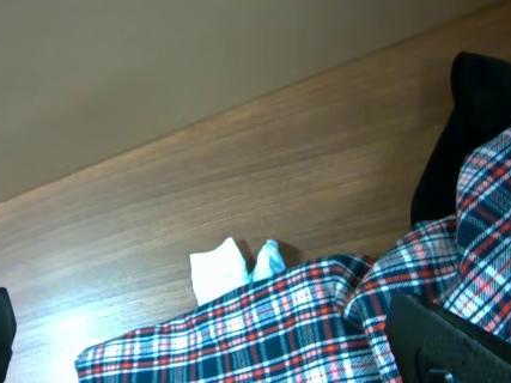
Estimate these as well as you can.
> how far is the hand from the black garment at (502, 96) at the finger tips
No need to be exact.
approximately 44 cm
